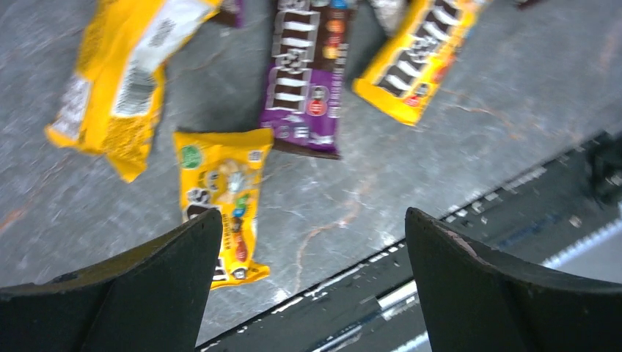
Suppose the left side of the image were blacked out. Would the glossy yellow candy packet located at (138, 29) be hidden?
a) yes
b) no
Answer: a)
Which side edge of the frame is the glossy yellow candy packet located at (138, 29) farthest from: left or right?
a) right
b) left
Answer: a)
